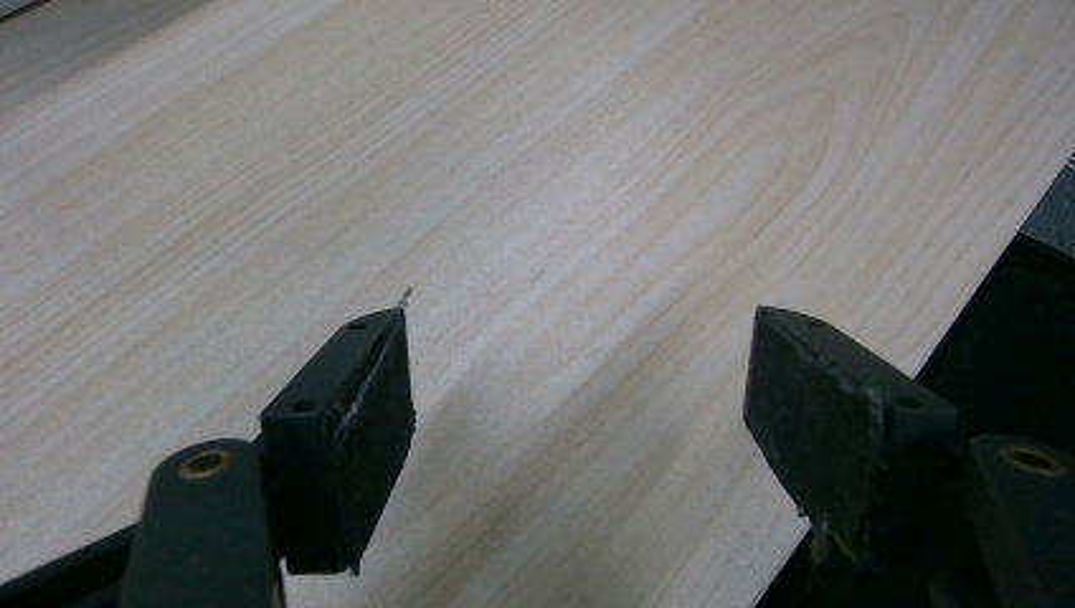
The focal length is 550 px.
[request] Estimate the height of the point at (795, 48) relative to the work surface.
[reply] Its height is 0.0 centimeters.
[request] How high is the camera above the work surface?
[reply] It's 12.2 centimeters up.
